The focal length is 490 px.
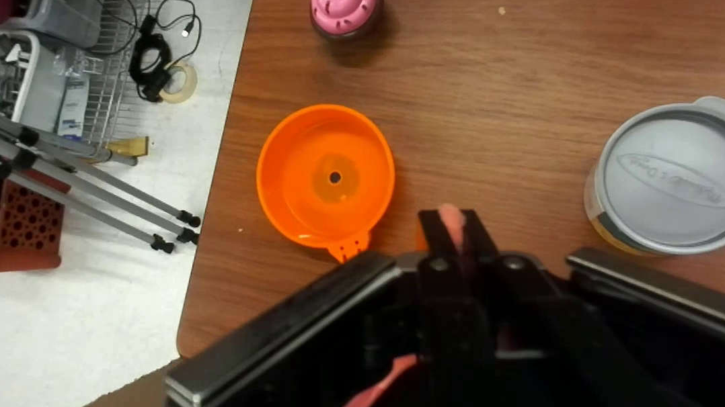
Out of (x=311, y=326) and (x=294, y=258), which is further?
(x=294, y=258)

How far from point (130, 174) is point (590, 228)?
51.24 inches

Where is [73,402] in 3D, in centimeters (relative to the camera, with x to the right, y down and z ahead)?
(-74.6, 51.5, 129.0)

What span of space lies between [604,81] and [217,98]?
3.758 ft

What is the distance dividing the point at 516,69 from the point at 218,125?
1.084 m

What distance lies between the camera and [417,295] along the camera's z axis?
122mm

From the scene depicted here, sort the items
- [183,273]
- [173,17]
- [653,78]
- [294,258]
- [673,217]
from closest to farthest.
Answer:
[673,217] < [653,78] < [294,258] < [183,273] < [173,17]

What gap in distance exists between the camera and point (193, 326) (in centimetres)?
35.3

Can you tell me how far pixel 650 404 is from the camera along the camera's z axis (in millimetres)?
73

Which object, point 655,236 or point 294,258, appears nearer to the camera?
point 655,236

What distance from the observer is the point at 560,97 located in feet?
0.967

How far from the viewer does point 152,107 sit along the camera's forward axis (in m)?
1.346

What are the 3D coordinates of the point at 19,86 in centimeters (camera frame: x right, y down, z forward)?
(-80.7, -27.7, 115.9)

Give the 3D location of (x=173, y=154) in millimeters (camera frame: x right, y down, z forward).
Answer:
(-499, -129, 1304)

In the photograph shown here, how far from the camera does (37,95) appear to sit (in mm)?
1179

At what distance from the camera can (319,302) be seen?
11.1cm

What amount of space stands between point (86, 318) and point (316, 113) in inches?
50.15

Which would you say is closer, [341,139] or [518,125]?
[518,125]

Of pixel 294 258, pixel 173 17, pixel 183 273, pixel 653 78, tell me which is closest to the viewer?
pixel 653 78

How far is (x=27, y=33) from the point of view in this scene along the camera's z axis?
44.83 inches

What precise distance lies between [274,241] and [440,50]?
17.1 centimetres

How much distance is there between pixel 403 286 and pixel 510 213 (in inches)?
7.40

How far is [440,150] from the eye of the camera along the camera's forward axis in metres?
0.314
